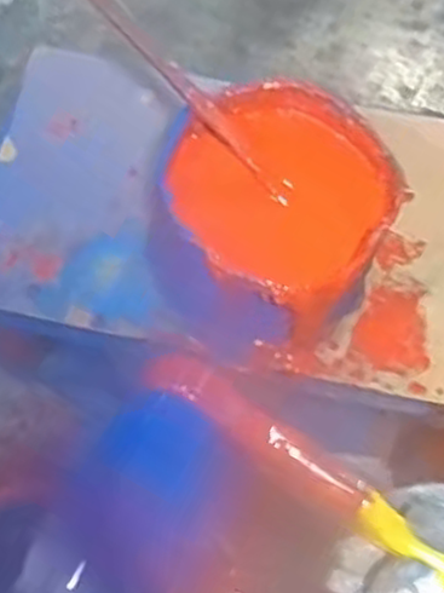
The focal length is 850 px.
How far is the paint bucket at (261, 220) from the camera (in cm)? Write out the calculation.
Endpoints: (252, 83), (252, 356)
Real span ≈ 19.9 cm
Span in the image = 356 - 83 = 273 px
Distance = focal length · real span / span in the image = 850 · 19.9 / 273 = 62.0 cm
